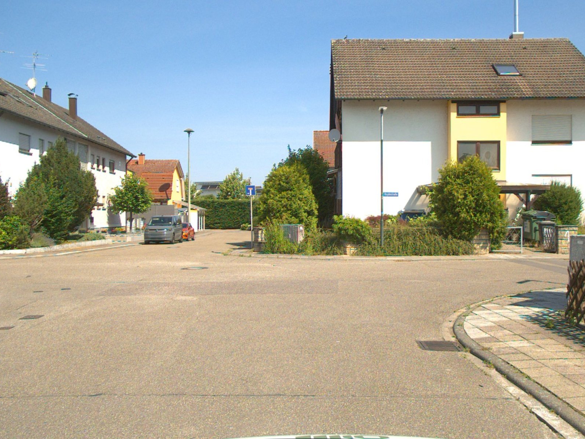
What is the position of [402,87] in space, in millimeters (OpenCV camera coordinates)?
(5391, -6159, 28667)

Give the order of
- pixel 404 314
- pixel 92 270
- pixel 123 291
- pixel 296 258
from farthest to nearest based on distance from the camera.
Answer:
pixel 296 258, pixel 92 270, pixel 123 291, pixel 404 314

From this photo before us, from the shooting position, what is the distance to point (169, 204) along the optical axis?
2778 inches

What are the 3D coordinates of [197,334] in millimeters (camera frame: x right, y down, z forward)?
(-1216, 1411, 7625)

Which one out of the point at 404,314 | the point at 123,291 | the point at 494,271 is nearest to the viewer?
the point at 404,314

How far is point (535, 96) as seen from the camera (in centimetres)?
2744

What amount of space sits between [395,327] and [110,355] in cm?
370

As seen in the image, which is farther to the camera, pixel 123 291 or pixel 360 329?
pixel 123 291

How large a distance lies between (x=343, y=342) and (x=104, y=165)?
42.3 meters

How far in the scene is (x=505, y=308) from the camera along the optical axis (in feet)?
30.1

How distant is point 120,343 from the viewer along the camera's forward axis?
7.21 m

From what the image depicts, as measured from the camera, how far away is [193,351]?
6.78 metres

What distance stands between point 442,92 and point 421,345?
22878 millimetres

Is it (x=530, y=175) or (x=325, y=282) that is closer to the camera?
(x=325, y=282)

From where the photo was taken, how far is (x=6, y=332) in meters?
8.33

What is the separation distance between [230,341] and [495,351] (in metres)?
3.10

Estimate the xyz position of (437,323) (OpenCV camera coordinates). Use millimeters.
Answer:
(2113, 1438, 8545)

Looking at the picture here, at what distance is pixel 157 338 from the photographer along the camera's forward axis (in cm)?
748

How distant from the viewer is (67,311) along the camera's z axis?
9.79 meters

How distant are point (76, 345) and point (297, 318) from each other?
10.3 ft

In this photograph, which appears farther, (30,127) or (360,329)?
(30,127)

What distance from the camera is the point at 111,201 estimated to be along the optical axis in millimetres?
48042

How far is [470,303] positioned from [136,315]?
5.55 meters
